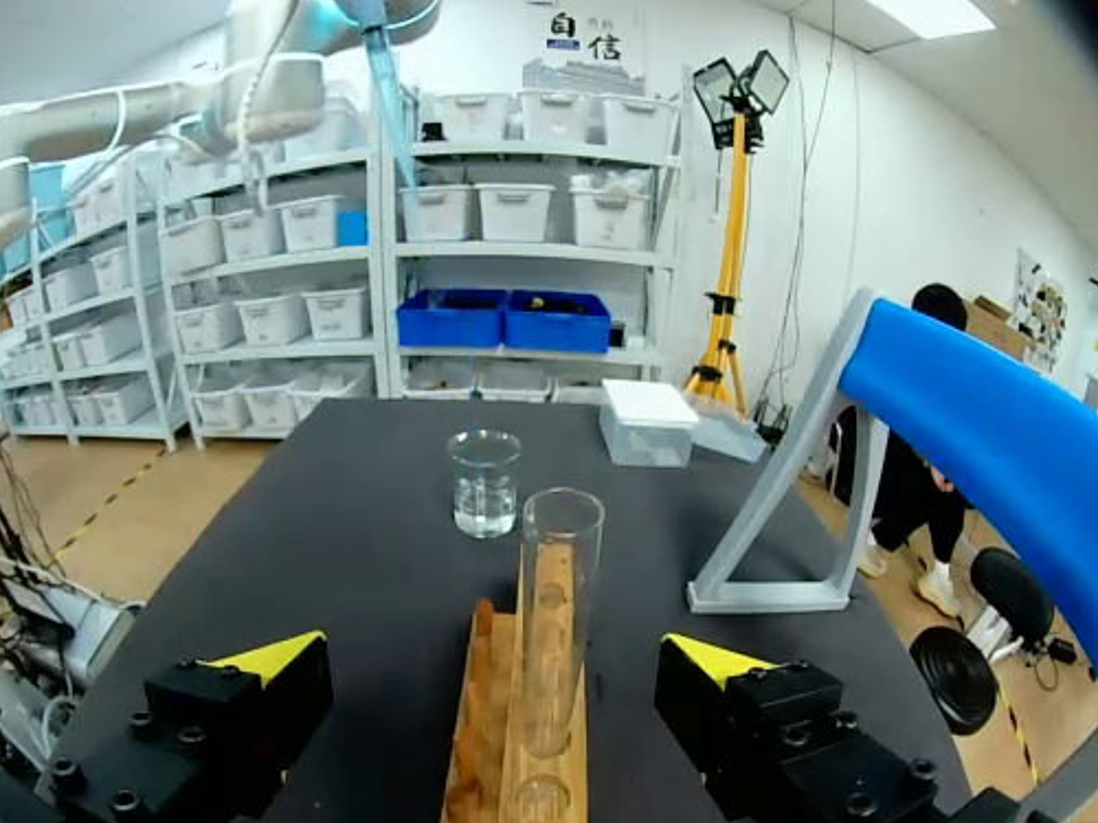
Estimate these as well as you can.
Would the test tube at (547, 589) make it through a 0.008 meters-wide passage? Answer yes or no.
No.
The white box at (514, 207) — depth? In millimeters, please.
Approximately 1537 millimeters.
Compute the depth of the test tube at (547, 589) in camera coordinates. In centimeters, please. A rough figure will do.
Approximately 12 centimeters.
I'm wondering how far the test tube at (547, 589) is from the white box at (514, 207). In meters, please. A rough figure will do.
Approximately 1.76 meters.
